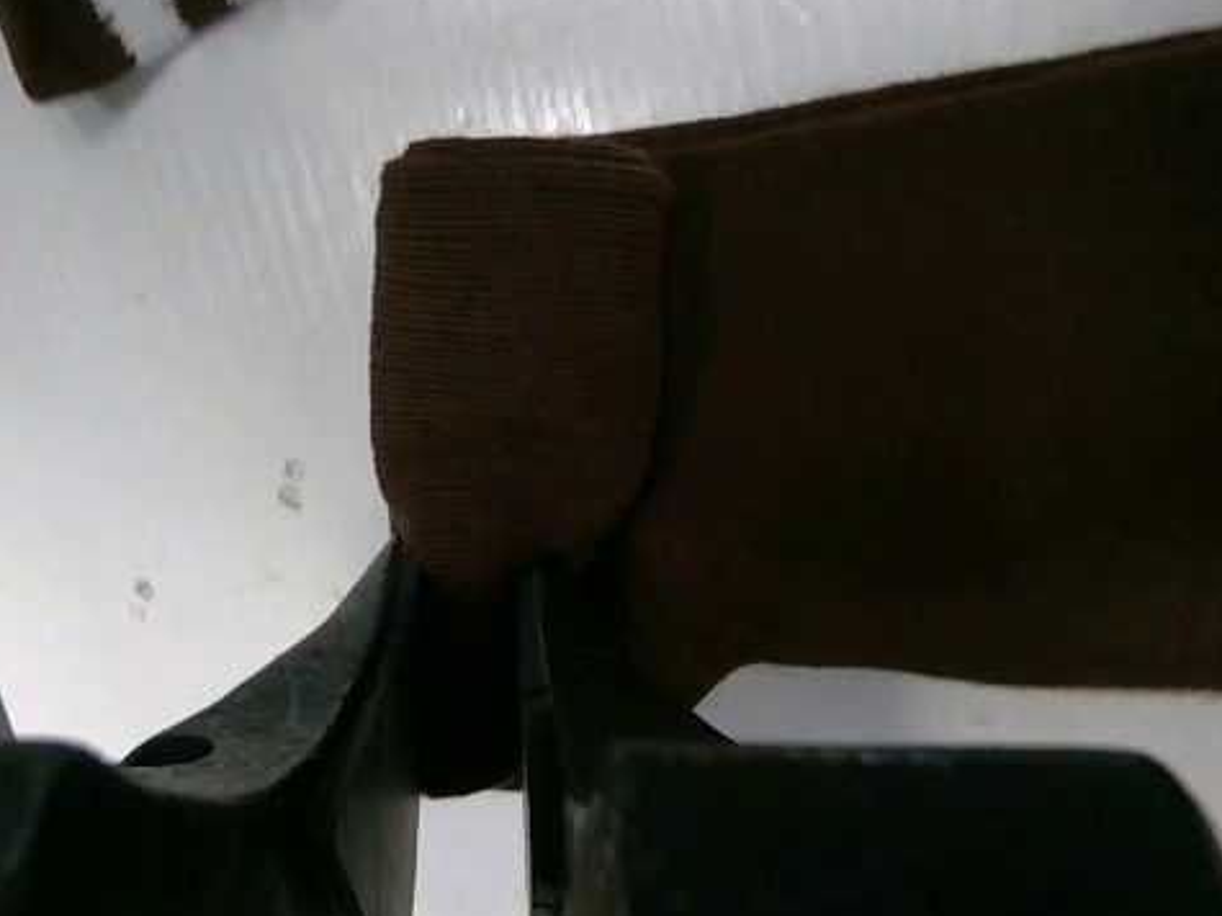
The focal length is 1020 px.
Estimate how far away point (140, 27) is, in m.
0.158
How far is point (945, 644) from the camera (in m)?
0.139
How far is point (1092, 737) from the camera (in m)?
0.140
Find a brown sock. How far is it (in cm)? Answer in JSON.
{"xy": [981, 412], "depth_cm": 12.8}
